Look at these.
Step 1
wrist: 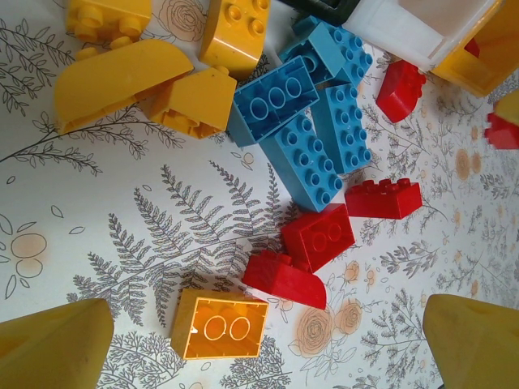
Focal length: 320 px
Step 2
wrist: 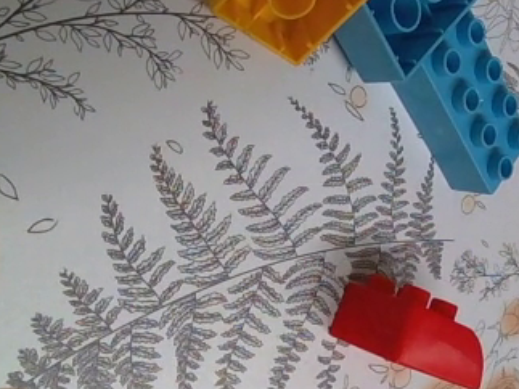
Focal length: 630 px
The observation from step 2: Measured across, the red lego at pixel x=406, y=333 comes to 2.5cm.
